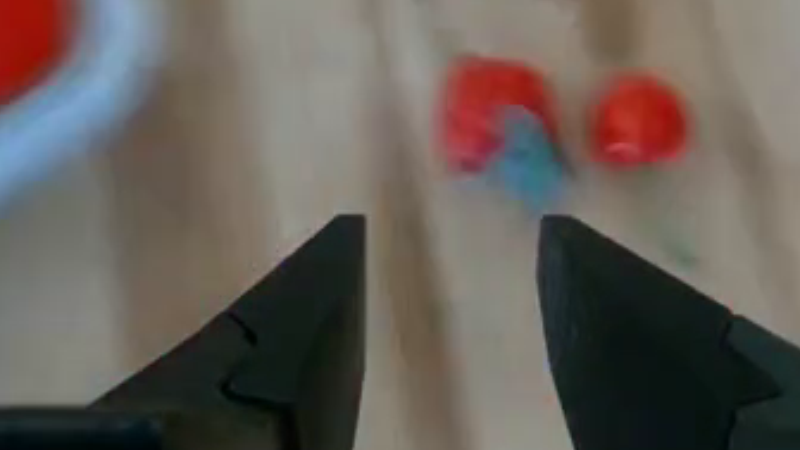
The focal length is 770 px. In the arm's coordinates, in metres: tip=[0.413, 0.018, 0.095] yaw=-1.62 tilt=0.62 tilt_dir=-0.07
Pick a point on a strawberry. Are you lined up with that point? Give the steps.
Strawberry: pixel (491, 115)
Where the gripper would land if lowered straight down: (432, 293)
Offset right in the image: about 0.015 m
Offset up in the image: about 0.044 m
Image right, in the arm's axes = (cos(yaw), sin(yaw)) = (cos(-1.62), sin(-1.62)) = (-0.049, -0.999)
Image up, in the arm's axes = (-sin(yaw), cos(yaw)) = (0.999, -0.049)
Move = offset right * image right + offset up * image up = 0.015 * (-0.049, -0.999) + 0.044 * (0.999, -0.049) = (0.043, -0.017) m
New position = tip + move = (0.413, 0.018) + (0.043, -0.017) = (0.456, 0.001) m
Distance to move = sqrt(0.043^2 + (-0.017)^2) = 0.046 m
Lined up (within 0.02 m)? 0.046 >= 0.02, so no
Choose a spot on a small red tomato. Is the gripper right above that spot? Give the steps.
Small red tomato: pixel (641, 120)
Where the gripper would land if lowered straight down: (432, 293)
Offset right in the image: about 0.056 m
Offset up in the image: about 0.045 m
Image right, in the arm's axes = (cos(yaw), sin(yaw)) = (cos(-1.62), sin(-1.62)) = (-0.049, -0.999)
Image up, in the arm's axes = (-sin(yaw), cos(yaw)) = (0.999, -0.049)
Move = offset right * image right + offset up * image up = 0.056 * (-0.049, -0.999) + 0.045 * (0.999, -0.049) = (0.042, -0.058) m
New position = tip + move = (0.413, 0.018) + (0.042, -0.058) = (0.455, -0.040) m
Distance to move = sqrt(0.042^2 + (-0.058)^2) = 0.072 m
Lined up (within 0.02 m)? 0.072 >= 0.02, so no
